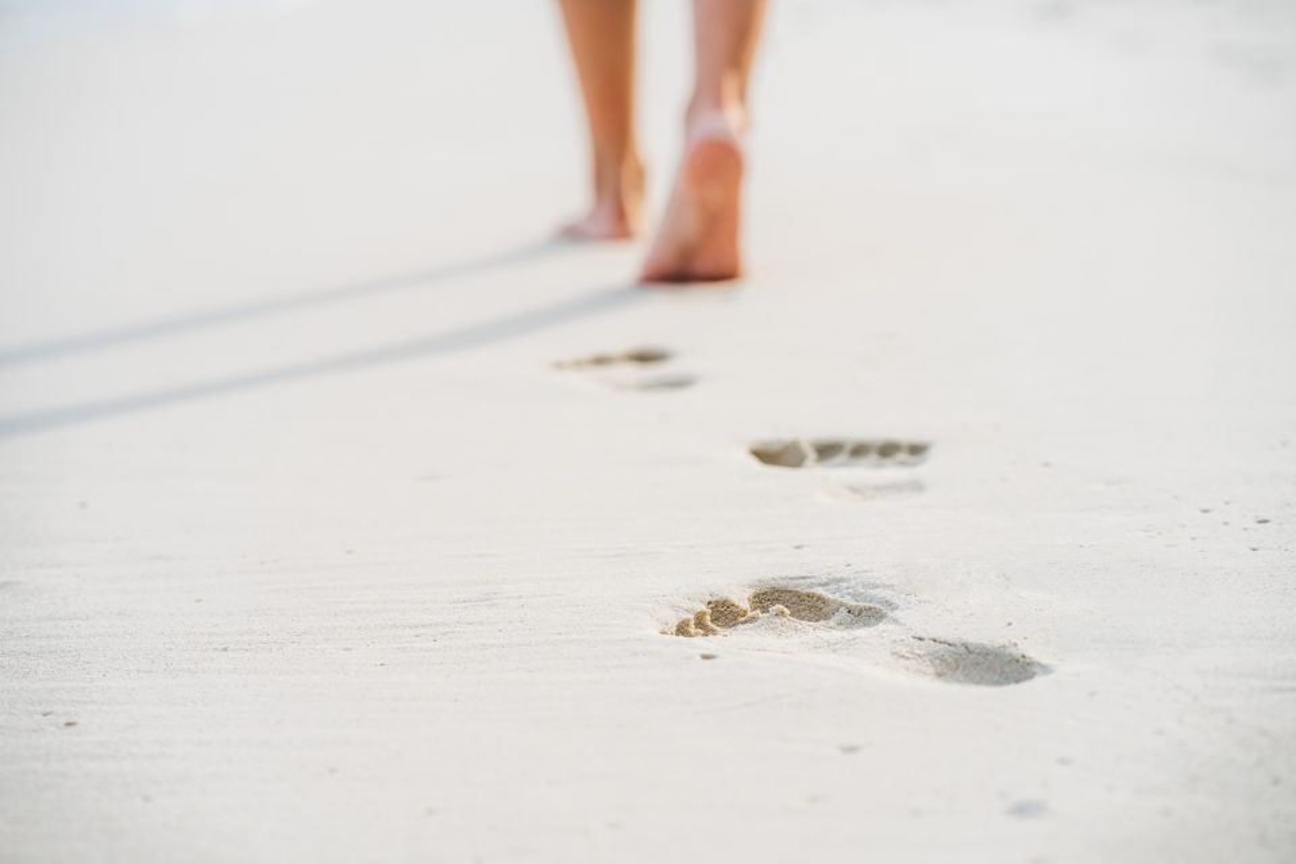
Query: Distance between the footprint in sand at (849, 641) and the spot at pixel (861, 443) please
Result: 1 foot
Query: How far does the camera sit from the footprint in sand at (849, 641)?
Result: 4 feet
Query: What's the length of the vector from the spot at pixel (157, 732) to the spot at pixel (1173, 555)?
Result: 2 feet
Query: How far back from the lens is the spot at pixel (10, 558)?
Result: 4 feet
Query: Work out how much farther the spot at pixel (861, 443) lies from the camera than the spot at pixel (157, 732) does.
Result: 1 foot
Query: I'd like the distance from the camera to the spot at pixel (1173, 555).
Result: 4 feet
